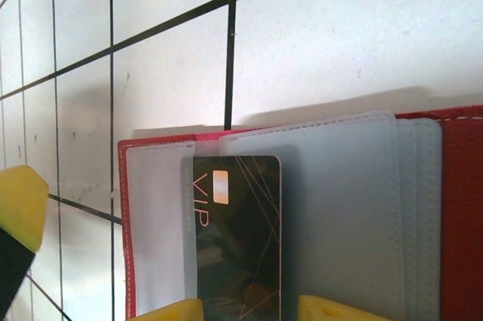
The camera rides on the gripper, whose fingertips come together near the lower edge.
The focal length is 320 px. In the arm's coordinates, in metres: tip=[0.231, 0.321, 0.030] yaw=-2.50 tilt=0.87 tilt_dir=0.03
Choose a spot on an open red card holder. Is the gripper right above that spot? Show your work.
Open red card holder: pixel (469, 243)
Going straight down, the gripper lands at: (267, 307)
Gap right in the picture ≈ 0.051 m
Gap up in the picture ≈ 0.024 m
Picture right, in the arm's axes = (cos(yaw), sin(yaw)) = (cos(-2.50), sin(-2.50)) = (-0.801, -0.598)
Picture up, in the arm's axes = (-sin(yaw), cos(yaw)) = (0.598, -0.801)
Move = gap right × picture right + gap up × picture up = 0.051 × (-0.801, -0.598) + 0.024 × (0.598, -0.801) = (-0.026, -0.050) m
New position = tip + move = (0.231, 0.321) + (-0.026, -0.050) = (0.205, 0.271) m
Length of the move = √((-0.026)² + (-0.050)²) = 0.056 m
Lined up (within 0.02 m)? 0.056 ≥ 0.02, so no
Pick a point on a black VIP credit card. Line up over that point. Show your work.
Black VIP credit card: pixel (237, 243)
Going straight down, the gripper lands at: (267, 307)
Gap right in the picture ≈ -0.011 m
Gap up in the picture ≈ 0.019 m
Picture right, in the arm's axes = (cos(yaw), sin(yaw)) = (cos(-2.50), sin(-2.50)) = (-0.801, -0.598)
Picture up, in the arm's axes = (-sin(yaw), cos(yaw)) = (0.598, -0.801)
Move = gap right × picture right + gap up × picture up = -0.011 × (-0.801, -0.598) + 0.019 × (0.598, -0.801) = (0.020, -0.009) m
New position = tip + move = (0.231, 0.321) + (0.020, -0.009) = (0.251, 0.312) m
Length of the move = √(0.020² + (-0.009)²) = 0.022 m
Lined up before the move (within 0.02 m)? 0.022 ≥ 0.02, so no
